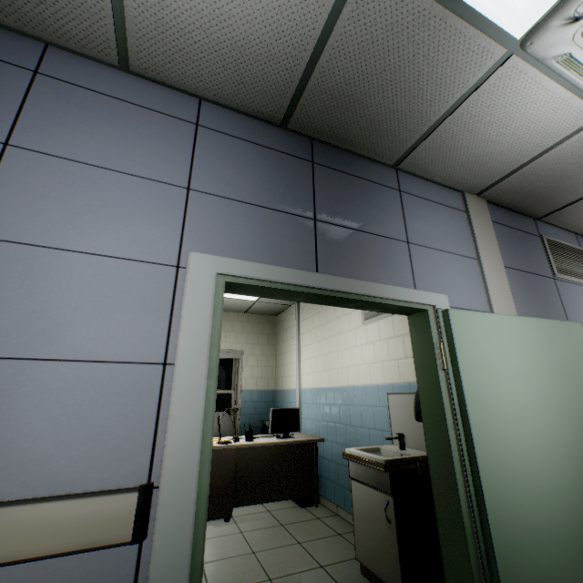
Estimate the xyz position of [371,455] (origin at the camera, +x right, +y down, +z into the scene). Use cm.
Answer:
(70, 143, 255)

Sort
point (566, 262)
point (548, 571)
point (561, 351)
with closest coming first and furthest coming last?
point (548, 571) → point (561, 351) → point (566, 262)

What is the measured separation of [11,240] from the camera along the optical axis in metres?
1.26

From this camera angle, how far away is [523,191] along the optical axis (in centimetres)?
277

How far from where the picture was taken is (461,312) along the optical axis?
2088 mm

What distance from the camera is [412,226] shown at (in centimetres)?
236

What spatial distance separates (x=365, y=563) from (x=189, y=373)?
2499 mm

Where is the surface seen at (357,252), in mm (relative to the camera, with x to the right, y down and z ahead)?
(460, -270, 2031)

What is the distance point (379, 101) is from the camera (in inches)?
75.2

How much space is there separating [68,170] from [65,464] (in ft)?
4.32

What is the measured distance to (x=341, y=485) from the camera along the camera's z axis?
387 centimetres

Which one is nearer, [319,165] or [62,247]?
[62,247]

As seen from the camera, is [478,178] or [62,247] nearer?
[62,247]

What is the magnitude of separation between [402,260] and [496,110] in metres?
1.16

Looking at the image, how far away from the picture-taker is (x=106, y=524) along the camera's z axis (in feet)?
3.47

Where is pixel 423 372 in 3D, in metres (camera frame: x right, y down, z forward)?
(0.94, 0.58, 2.09)

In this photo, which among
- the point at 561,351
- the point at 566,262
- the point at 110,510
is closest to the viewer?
the point at 110,510

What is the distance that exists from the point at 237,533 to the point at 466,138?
4.51 m

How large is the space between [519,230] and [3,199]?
405cm

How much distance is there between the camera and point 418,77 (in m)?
1.77

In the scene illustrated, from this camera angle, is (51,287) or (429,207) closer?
(51,287)

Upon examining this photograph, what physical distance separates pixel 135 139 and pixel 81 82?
0.42 metres

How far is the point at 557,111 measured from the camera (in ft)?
6.51
